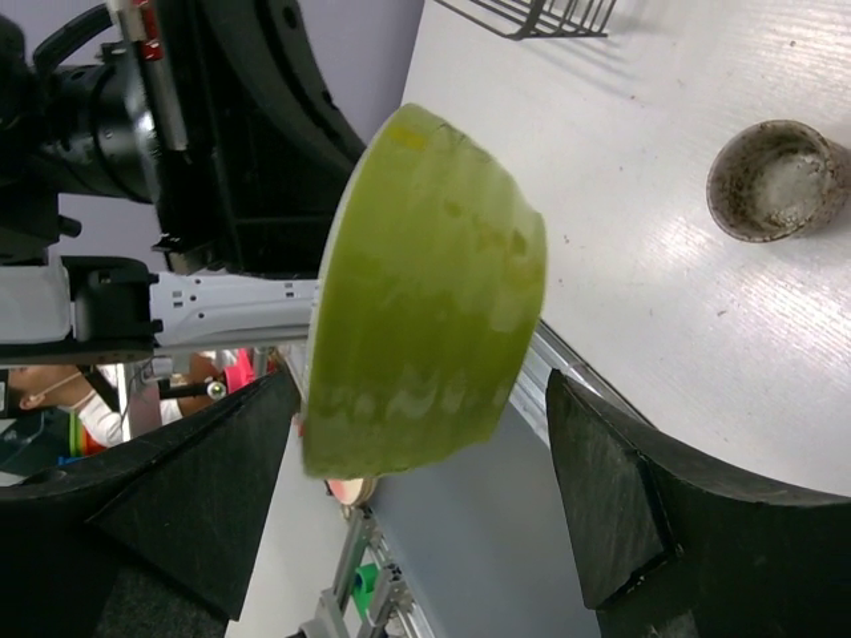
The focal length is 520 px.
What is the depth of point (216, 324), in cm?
50.2
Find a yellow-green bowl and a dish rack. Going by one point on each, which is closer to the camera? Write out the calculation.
Yellow-green bowl: at (432, 275), depth ≈ 11.2 cm
Dish rack: at (589, 19), depth ≈ 46.1 cm
Depths: 11.2 < 46.1
Closer: yellow-green bowl
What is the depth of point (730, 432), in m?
0.38
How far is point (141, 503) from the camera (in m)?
0.07
